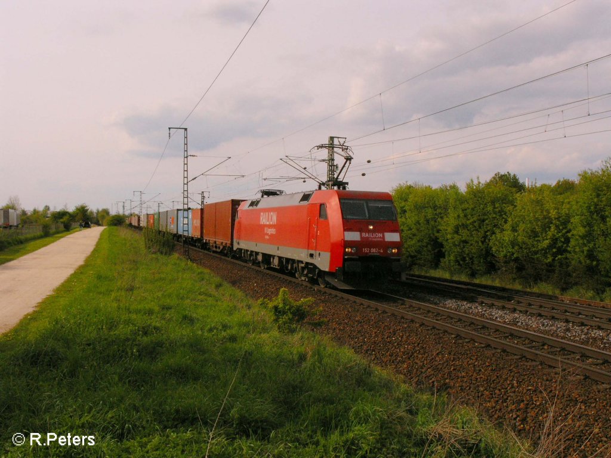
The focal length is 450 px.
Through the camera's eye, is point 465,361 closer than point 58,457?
No

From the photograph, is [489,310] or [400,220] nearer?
[489,310]

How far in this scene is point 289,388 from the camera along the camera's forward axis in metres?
5.15

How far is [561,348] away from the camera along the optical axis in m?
7.58

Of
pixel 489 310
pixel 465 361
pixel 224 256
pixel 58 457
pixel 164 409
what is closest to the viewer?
pixel 58 457

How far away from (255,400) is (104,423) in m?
1.43

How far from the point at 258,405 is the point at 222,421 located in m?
0.42

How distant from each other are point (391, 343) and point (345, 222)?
15.7 ft

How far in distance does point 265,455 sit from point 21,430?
2.14m

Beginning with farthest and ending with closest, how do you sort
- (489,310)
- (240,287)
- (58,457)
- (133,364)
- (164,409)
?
(240,287) → (489,310) → (133,364) → (164,409) → (58,457)

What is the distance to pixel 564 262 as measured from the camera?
14.3 m

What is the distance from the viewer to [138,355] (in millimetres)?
6137

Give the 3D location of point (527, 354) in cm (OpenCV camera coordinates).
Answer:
(353, 199, 709)

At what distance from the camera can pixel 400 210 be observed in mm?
22250

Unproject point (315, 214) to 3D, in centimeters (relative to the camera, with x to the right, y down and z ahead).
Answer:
(32, -45, 1366)

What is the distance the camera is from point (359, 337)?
8.63 meters

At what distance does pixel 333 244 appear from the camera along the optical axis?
12398mm

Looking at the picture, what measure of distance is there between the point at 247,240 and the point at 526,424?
17166 millimetres

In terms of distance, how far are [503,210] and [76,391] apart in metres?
15.8

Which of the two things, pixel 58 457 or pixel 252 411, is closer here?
pixel 58 457

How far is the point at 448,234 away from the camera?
61.4 feet

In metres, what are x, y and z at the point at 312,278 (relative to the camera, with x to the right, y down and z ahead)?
(0.26, 1.70, 15.39)

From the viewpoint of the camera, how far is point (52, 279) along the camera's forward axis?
14148 mm
